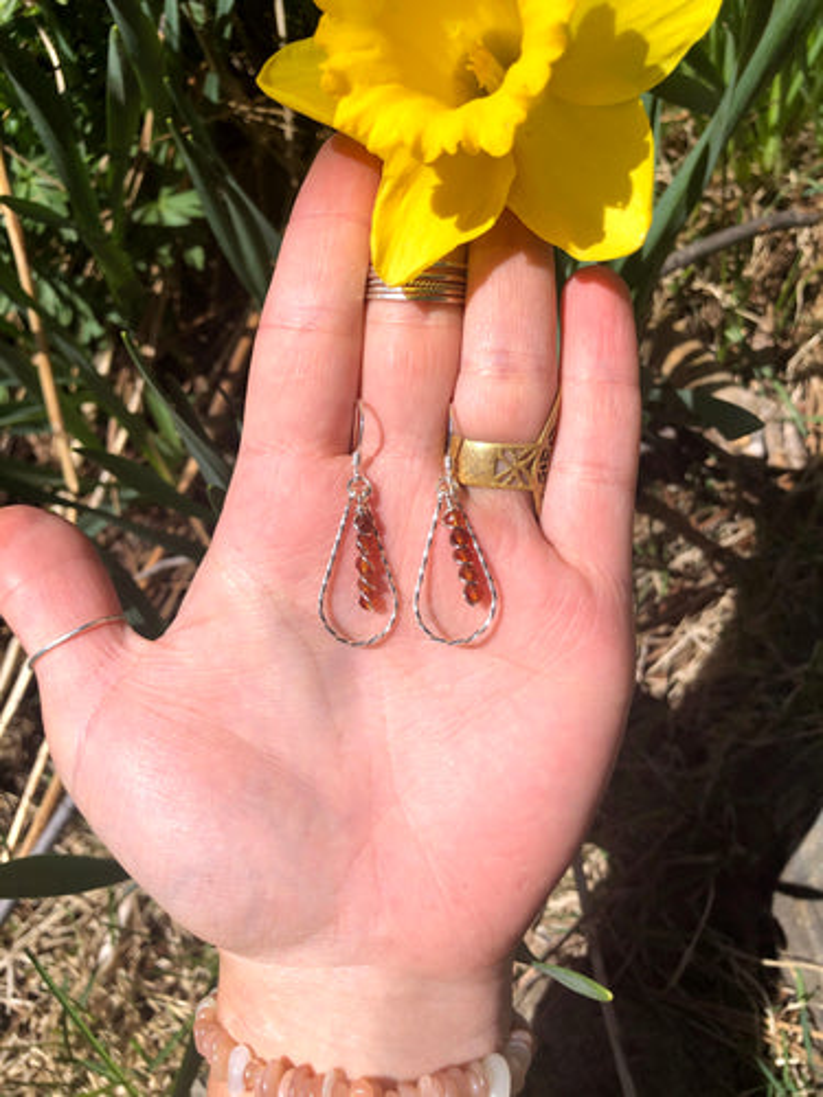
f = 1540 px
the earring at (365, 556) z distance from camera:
305 mm
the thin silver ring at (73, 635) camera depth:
290 mm
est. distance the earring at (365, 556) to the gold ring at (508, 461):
35 mm
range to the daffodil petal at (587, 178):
290 mm
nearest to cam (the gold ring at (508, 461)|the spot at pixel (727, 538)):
The gold ring at (508, 461)
